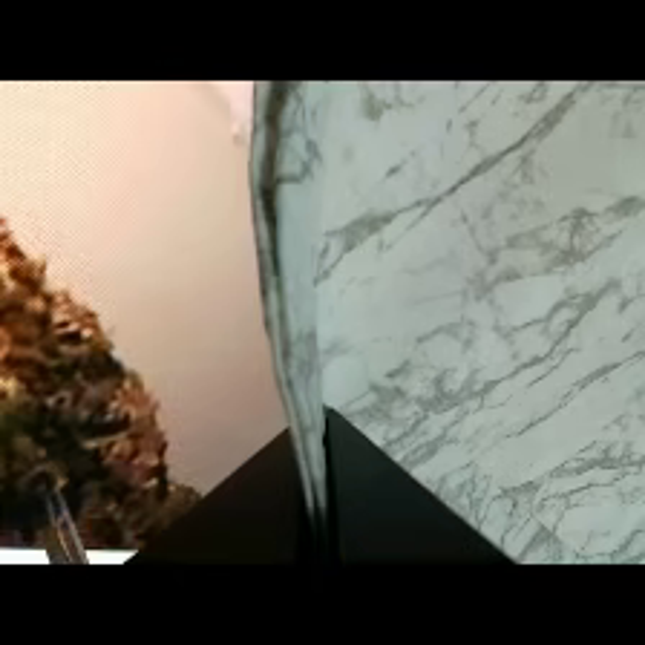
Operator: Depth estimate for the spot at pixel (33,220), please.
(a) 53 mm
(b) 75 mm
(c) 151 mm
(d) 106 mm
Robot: (c)
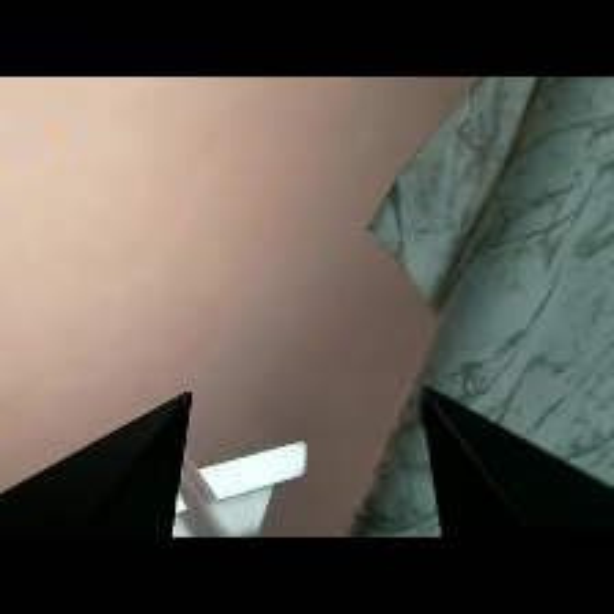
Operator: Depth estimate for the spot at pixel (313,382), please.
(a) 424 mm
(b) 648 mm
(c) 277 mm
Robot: (c)
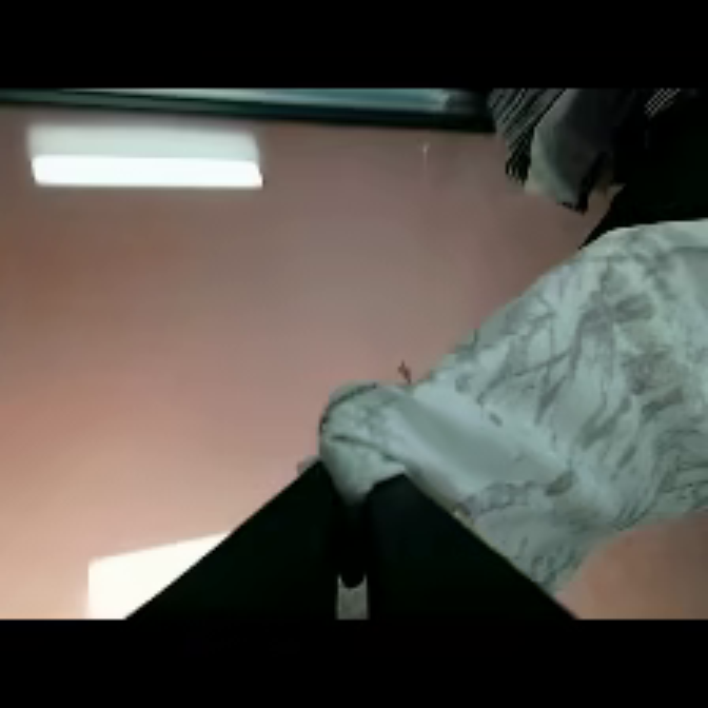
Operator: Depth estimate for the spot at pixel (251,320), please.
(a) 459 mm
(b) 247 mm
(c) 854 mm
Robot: (c)
